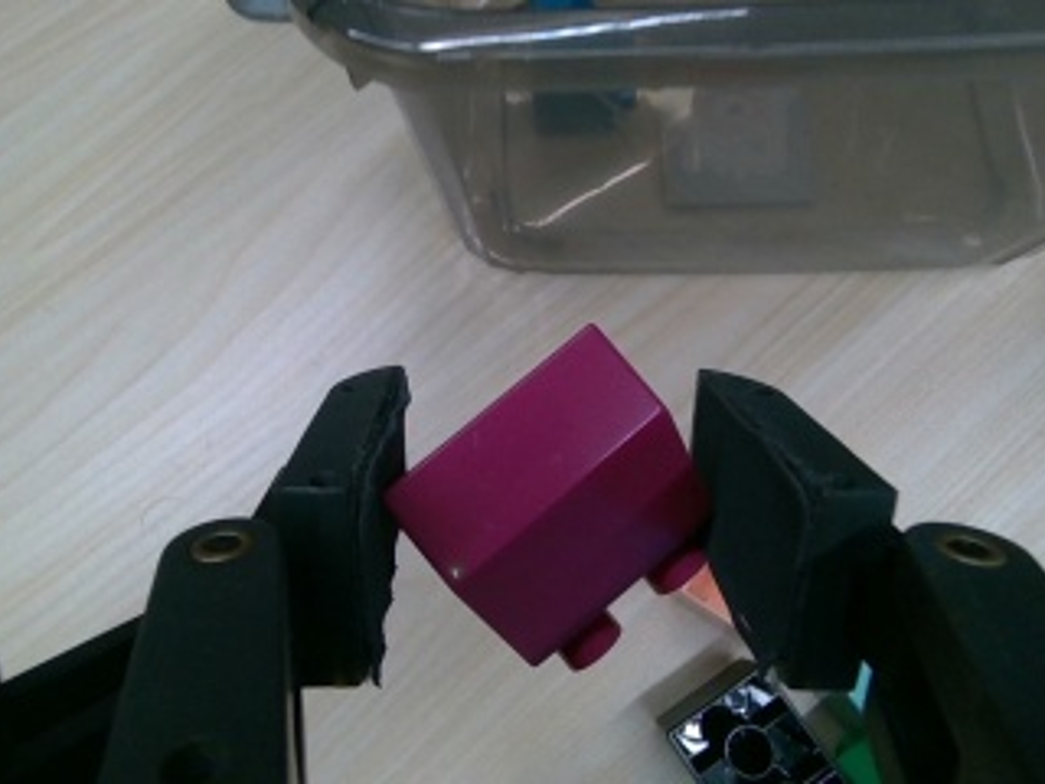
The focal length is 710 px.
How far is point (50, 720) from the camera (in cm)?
6.4
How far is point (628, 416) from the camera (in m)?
0.09
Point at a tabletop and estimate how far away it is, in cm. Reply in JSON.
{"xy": [96, 246], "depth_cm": 25.9}
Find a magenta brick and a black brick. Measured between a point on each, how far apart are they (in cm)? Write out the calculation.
Magenta brick: pixel (540, 491), depth ≈ 8.7 cm
Black brick: pixel (749, 746), depth ≈ 18.6 cm
Gap in the image plane ≈ 10.3 cm
Depth gap = 18.6 − 8.7 = 9.9 cm
Straight-line distance = √(gap in the image plane² + depth gap²) = √(10.3² + 9.9²) = 14.3 cm
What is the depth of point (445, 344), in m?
0.24
